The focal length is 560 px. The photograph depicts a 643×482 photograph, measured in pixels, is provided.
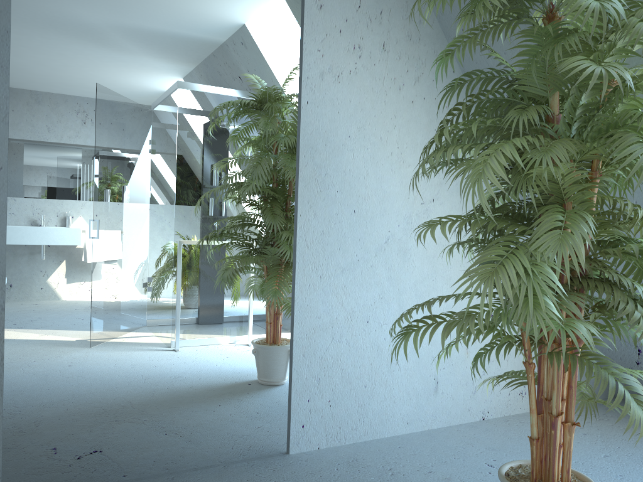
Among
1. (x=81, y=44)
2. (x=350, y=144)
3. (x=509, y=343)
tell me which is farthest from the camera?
(x=350, y=144)

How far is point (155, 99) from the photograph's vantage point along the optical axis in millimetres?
2133

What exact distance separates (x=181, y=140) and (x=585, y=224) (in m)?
1.49

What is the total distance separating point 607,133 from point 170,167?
4.97 ft

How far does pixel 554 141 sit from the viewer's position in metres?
1.44

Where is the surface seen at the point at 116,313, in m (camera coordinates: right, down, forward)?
(-0.77, 0.27, 2.10)

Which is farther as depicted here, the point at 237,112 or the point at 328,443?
the point at 328,443

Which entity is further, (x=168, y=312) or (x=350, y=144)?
(x=350, y=144)

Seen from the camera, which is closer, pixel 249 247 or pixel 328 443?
pixel 249 247

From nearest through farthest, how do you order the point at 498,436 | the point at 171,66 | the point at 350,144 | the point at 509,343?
the point at 509,343, the point at 171,66, the point at 350,144, the point at 498,436

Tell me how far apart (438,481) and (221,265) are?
123cm

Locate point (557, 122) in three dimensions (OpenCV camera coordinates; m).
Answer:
(0.70, -0.35, 1.64)

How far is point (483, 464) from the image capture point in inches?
94.9

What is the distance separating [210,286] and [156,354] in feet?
1.11

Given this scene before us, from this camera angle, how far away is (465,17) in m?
1.75

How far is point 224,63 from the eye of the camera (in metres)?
2.25

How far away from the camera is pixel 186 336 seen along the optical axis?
2.22m

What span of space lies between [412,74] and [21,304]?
1944mm

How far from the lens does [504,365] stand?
9.96 ft

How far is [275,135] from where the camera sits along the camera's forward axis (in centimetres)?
237

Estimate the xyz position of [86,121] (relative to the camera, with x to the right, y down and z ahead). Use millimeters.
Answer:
(-852, -435, 2023)

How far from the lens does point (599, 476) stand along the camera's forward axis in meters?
2.33

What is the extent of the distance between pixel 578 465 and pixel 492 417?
2.00 feet
